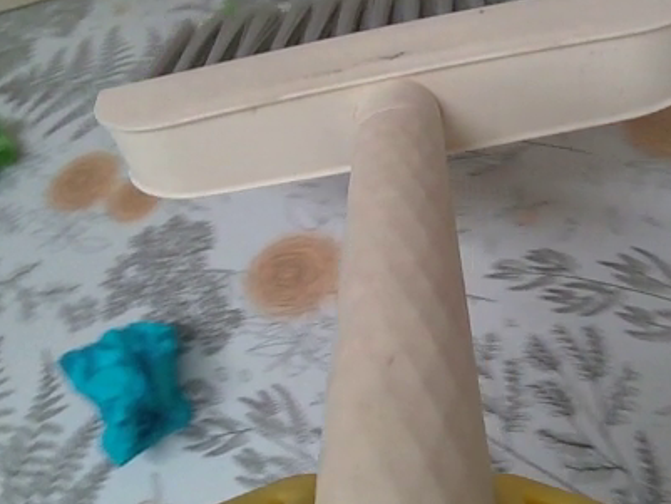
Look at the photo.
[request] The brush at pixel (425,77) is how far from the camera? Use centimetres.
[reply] 14.8cm.
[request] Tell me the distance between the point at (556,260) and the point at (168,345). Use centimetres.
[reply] 14.9cm.
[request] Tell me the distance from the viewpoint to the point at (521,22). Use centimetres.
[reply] 14.9cm.
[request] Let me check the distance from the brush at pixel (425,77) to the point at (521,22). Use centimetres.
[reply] 2.6cm.
